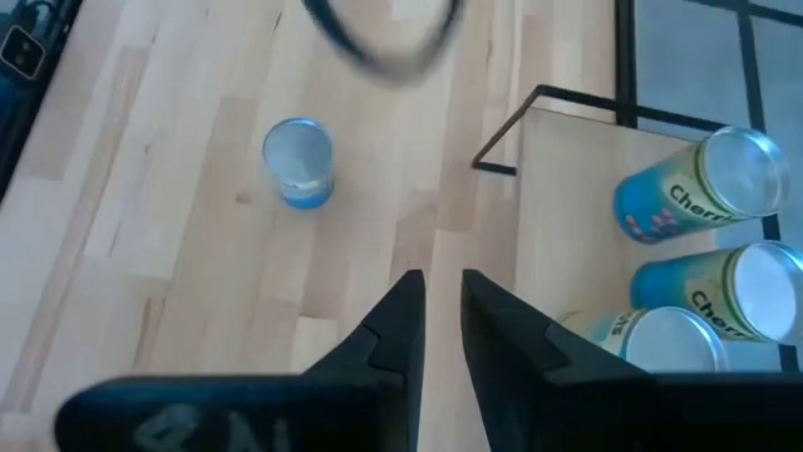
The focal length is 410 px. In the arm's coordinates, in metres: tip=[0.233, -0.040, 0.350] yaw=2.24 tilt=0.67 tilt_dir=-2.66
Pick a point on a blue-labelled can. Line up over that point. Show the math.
Blue-labelled can: at (296, 145)
Spot straight below the gripper: (360, 335)
Error right in the image ≈ -0.074 m
Error up in the image ≈ 0.174 m
Image right, in the arm's axes = (cos(yaw), sin(yaw)) = (cos(2.24), sin(2.24)) = (-0.620, 0.784)
Image up, in the arm's axes = (-sin(yaw), cos(yaw)) = (-0.784, -0.620)
Move = error right * image right + error up * image up = -0.074 * (-0.620, 0.784) + 0.174 * (-0.784, -0.620) = (-0.091, -0.166) m
Target = tip + move = (0.233, -0.040) + (-0.091, -0.166) = (0.142, -0.206) m
Length of the move = sqrt((-0.091)^2 + (-0.166)^2) = 0.189 m
Lined up to begin with (within 0.02 m)? 0.189 >= 0.02, so no
